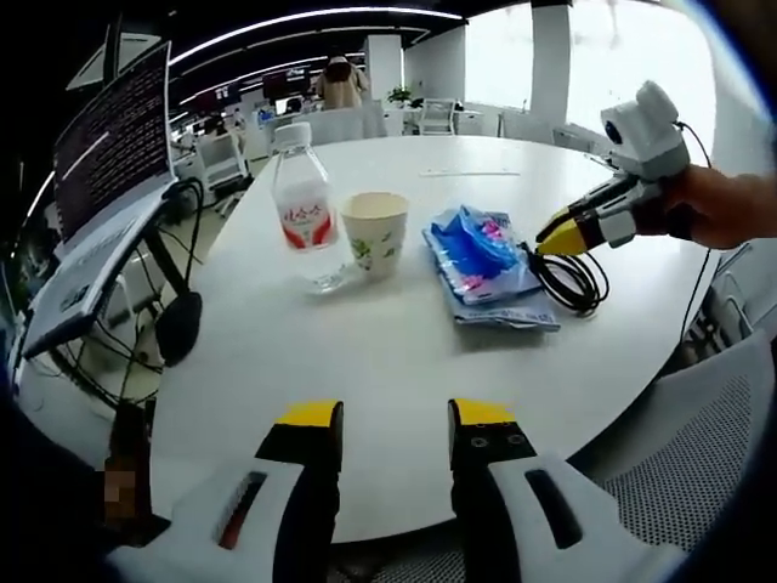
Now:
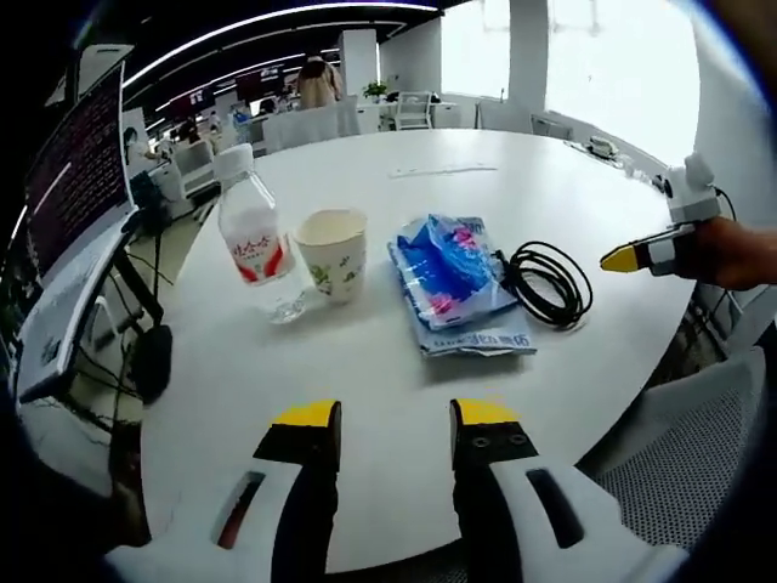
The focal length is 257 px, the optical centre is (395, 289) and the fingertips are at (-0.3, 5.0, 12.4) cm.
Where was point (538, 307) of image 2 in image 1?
[560, 293]
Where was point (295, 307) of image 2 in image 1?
[333, 280]
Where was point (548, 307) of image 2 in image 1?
[569, 294]
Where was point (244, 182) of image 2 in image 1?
[300, 156]
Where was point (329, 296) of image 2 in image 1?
[368, 271]
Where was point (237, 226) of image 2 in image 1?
[291, 194]
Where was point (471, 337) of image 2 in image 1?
[501, 311]
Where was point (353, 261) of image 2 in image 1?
[394, 238]
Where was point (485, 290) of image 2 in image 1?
[513, 270]
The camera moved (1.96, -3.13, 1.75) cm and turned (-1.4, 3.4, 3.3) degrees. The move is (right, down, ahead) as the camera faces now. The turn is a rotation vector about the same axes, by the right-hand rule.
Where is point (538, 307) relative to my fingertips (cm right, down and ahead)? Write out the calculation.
Match in image 1: (560, 293)
Lens distortion: too large to triangulate
Depth ≈ 23.2 cm
Right of the camera ≈ 14.6 cm
Down from the camera ≈ 1.8 cm
From the fingertips = (right, down, depth) - fingertips = (14.6, 1.8, 23.2) - (-0.3, 5.0, 12.4) = (14.9, -3.2, 10.8) cm
Between the fingers? no
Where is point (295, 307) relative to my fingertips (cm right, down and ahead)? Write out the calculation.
Match in image 1: (333, 280)
Lens distortion: too large to triangulate
Depth ≈ 24.8 cm
Right of the camera ≈ -10.2 cm
Down from the camera ≈ 1.9 cm
From the fingertips = (right, down, depth) - fingertips = (-10.2, 1.9, 24.8) - (-0.3, 5.0, 12.4) = (-9.9, -3.1, 12.4) cm
Between the fingers? no
